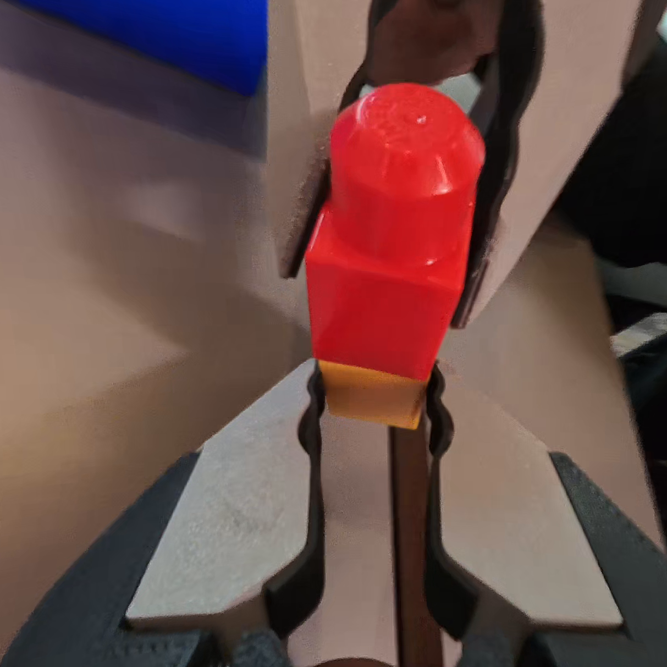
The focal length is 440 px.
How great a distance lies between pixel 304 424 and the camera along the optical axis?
0.10 metres

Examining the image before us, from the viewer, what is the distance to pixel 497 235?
0.10 m

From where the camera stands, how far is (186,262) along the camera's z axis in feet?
0.65

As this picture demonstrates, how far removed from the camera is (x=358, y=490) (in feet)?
0.57

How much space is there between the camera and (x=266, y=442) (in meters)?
0.10

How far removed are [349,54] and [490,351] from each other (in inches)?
7.06

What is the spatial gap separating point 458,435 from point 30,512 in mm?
129

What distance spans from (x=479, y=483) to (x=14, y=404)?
146 mm

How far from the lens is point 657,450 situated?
34.1 centimetres

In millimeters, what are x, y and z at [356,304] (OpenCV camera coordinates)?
(5, -5, 93)

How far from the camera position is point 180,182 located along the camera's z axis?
0.713 feet

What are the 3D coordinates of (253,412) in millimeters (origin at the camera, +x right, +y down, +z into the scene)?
(-18, 20, 106)

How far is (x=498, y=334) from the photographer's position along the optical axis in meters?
0.25

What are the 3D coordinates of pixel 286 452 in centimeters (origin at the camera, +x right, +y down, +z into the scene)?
(-1.0, 2.6, 9.2)

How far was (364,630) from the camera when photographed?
147mm

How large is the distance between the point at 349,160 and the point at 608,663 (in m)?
0.08

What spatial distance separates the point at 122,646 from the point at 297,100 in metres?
0.10

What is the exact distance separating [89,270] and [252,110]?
0.13m
